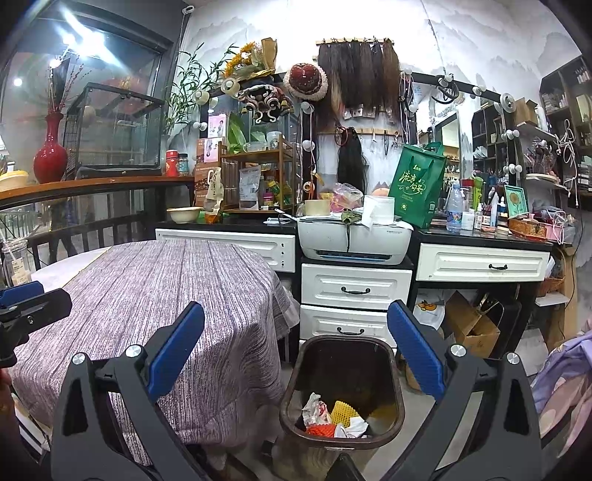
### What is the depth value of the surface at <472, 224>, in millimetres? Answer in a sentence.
The camera is separated from the surface at <472, 224> by 824mm.

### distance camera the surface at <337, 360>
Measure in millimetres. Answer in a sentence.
The surface at <337, 360> appears at a camera distance of 519mm.

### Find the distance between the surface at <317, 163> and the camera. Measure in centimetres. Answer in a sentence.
Seen from the camera, the surface at <317, 163> lies at a depth of 116.5cm.

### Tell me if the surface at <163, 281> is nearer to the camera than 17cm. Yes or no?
No

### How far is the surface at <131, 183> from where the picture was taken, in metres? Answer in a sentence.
From where the picture was taken, the surface at <131, 183> is about 0.932m away.

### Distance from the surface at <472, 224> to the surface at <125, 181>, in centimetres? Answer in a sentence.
The estimated distance from the surface at <472, 224> to the surface at <125, 181> is 166.7cm.

